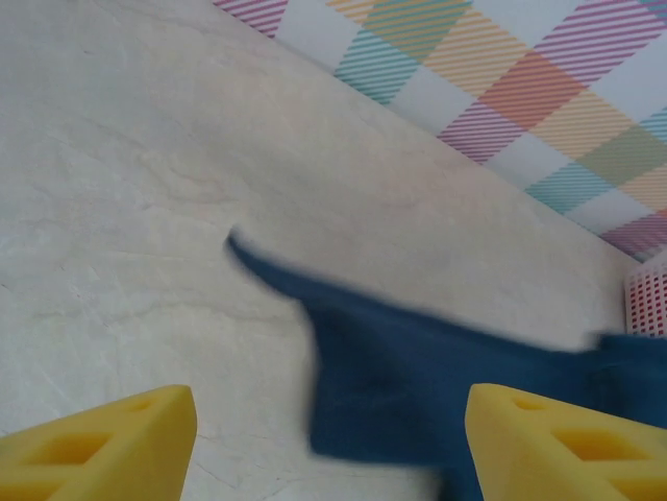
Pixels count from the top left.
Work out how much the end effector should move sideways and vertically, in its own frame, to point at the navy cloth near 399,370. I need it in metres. right: 0.073 metres, down: 0.218 metres
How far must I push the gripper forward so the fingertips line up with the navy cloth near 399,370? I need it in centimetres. ~25.3 centimetres
